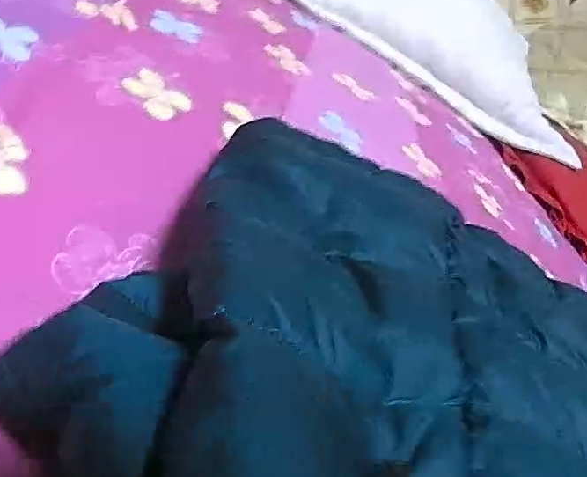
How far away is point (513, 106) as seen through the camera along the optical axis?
65.1 cm

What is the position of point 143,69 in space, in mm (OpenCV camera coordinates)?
(-76, -91, 270)

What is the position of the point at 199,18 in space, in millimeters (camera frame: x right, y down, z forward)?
(-63, -162, 367)

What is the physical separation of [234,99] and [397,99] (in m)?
0.247

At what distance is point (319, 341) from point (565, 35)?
1053mm

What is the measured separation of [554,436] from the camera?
0.506ft

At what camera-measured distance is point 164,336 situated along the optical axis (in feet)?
0.420

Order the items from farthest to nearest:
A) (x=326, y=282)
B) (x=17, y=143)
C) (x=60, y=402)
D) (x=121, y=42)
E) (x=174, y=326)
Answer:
1. (x=121, y=42)
2. (x=17, y=143)
3. (x=326, y=282)
4. (x=174, y=326)
5. (x=60, y=402)

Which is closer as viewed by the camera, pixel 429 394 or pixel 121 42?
pixel 429 394

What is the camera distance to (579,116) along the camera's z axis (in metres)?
0.999

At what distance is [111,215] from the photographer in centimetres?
18.6

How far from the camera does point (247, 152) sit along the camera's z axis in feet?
0.694

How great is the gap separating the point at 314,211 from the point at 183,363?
0.088 m

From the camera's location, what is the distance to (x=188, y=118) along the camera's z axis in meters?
0.261

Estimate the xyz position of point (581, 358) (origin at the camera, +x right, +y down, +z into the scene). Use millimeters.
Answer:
(118, 43, 195)

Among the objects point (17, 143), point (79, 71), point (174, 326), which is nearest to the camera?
point (174, 326)

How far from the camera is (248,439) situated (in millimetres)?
96

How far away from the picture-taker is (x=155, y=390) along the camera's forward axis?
110 mm

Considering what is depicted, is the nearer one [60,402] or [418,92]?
[60,402]

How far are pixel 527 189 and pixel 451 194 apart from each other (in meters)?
0.251

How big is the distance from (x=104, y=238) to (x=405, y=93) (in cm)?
43.2

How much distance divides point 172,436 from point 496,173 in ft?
1.771

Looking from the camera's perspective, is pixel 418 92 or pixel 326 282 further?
pixel 418 92
